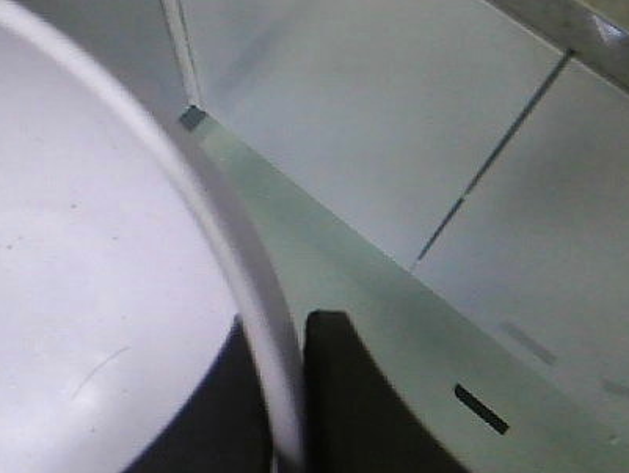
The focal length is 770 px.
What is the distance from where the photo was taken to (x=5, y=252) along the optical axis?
0.513ft

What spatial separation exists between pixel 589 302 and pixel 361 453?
0.741m

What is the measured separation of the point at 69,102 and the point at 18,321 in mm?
52

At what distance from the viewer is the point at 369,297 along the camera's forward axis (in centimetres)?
119.2

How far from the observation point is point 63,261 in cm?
15.4

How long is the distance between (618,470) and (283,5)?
823mm

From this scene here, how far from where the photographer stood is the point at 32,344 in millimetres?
159

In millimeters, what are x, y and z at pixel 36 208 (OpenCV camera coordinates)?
(-54, -6, 151)

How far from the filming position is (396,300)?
1.191m

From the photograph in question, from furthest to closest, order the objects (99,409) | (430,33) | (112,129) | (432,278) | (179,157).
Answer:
(432,278) > (430,33) > (99,409) > (112,129) > (179,157)

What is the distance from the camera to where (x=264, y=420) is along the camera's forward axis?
8.9 cm

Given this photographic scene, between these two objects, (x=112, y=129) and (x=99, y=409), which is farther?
(x=99, y=409)

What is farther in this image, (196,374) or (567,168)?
(567,168)

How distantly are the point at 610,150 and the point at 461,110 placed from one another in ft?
0.446

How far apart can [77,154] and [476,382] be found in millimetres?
1084

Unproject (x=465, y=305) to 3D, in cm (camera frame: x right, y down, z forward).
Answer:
(19.6, 8.9, 103.3)

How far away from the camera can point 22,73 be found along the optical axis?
0.425 ft

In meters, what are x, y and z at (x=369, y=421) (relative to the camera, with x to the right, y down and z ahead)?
(0.006, 0.020, 0.088)

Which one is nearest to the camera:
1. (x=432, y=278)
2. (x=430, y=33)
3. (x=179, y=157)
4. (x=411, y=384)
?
(x=179, y=157)

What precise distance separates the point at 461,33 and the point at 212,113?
0.596m

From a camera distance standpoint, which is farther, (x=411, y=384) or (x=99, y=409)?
(x=411, y=384)

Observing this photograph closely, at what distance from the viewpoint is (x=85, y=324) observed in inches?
6.10

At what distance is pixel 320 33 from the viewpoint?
693mm
